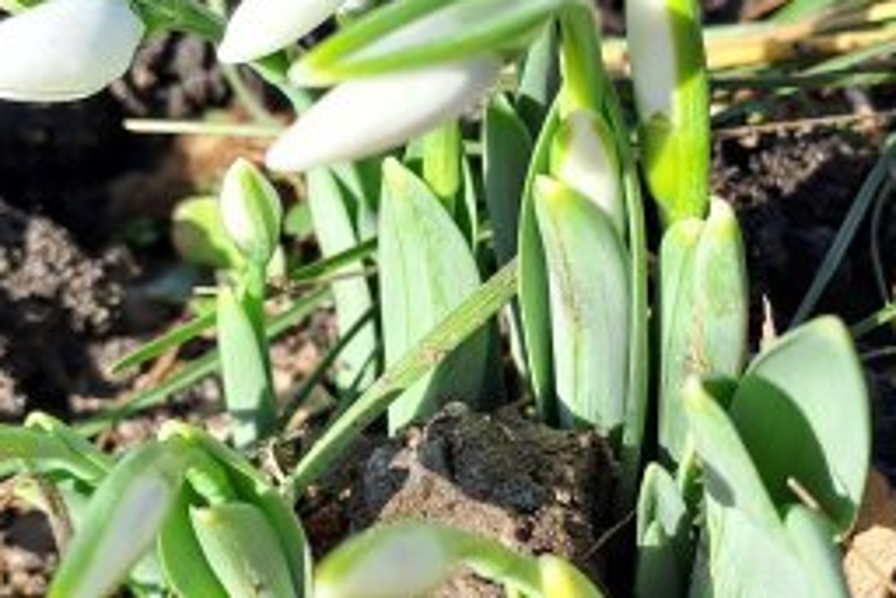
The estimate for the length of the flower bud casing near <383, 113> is 2 cm.
